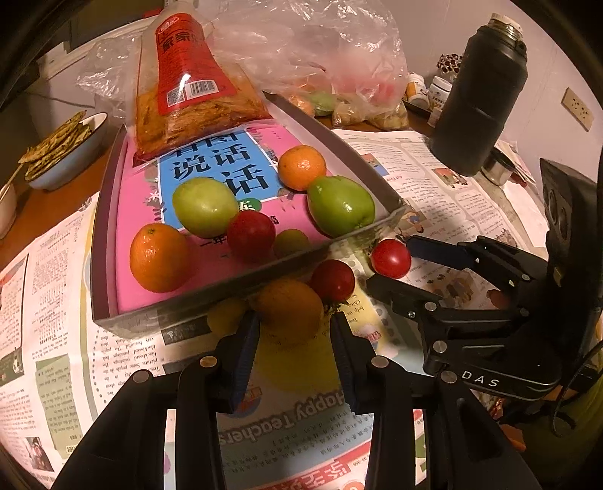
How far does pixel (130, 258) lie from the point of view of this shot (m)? about 0.112 meters
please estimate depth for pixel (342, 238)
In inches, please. about 5.3 inches
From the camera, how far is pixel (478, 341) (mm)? about 84 millimeters
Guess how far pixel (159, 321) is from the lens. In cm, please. about 12.0 centimeters
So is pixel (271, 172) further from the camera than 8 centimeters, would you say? yes
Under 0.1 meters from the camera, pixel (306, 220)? no
